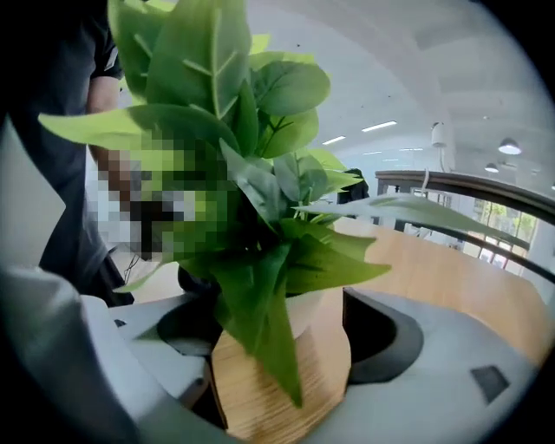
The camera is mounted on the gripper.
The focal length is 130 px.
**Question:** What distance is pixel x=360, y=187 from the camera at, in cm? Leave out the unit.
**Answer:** 172.6

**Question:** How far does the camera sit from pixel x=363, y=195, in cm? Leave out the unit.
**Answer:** 176.4

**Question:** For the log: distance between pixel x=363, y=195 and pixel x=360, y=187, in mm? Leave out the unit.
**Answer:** 138

